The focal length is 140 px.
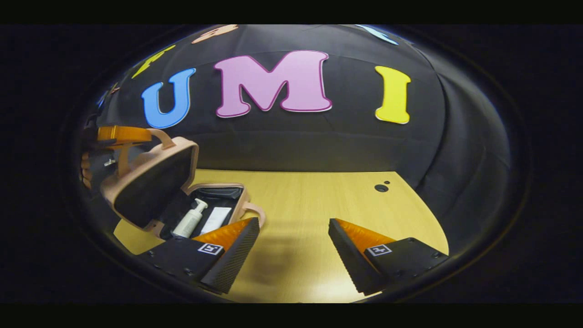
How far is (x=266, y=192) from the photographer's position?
461 mm

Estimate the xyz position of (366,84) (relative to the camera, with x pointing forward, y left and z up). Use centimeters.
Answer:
(28.0, -23.6, 32.5)

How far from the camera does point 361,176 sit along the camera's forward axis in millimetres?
518

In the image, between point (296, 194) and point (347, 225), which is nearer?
point (347, 225)

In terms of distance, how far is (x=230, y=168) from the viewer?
22.43 inches

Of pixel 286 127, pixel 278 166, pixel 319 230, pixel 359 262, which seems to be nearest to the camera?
pixel 359 262

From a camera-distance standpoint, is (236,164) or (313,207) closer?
(313,207)

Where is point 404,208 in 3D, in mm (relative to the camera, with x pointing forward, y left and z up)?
(345, -409, -139)

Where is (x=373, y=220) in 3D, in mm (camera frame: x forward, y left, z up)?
(330, -240, -151)

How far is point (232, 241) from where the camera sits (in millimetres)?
89

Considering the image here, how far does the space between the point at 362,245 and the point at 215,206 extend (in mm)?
415

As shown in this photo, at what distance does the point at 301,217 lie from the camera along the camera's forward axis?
361 millimetres

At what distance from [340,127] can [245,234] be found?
43.5 centimetres

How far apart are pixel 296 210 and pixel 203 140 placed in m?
0.463

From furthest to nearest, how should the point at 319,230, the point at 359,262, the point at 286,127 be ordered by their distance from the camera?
1. the point at 286,127
2. the point at 319,230
3. the point at 359,262

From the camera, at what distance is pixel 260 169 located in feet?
1.848

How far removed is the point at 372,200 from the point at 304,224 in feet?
0.829

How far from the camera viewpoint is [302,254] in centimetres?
25.5

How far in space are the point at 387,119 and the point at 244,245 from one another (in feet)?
1.808

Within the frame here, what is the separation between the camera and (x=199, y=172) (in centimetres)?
58.3

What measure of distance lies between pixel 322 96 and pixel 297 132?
0.161m

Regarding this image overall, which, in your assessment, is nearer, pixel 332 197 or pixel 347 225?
pixel 347 225

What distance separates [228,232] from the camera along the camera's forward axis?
0.342ft
